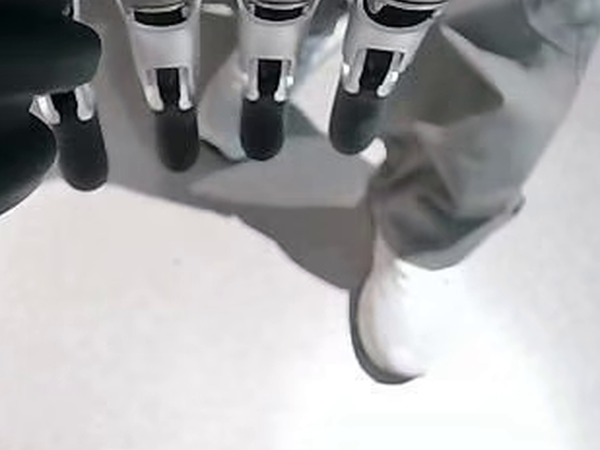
> Guess how far the point at column 263, row 181 is from the lens. I need it in centimeters. Roughly is fine. Just the number.
64
> Guess how far the point at column 121, row 76 is from the lens. I need it in centimeters. Roughly is fine. Just the number.
67
> Guess how far the point at column 193, row 253 is from the lens. I need it in centimeters. Roughly is fine. Just the number.
61
> Guess how far the point at column 536, row 196 is from the lens. I need it in centimeters. Roughly is fine. Just the number.
66
> Guess how far the point at column 185, row 175 is from the lens. I need it in centimeters. Roughly is fine. Just the number.
63
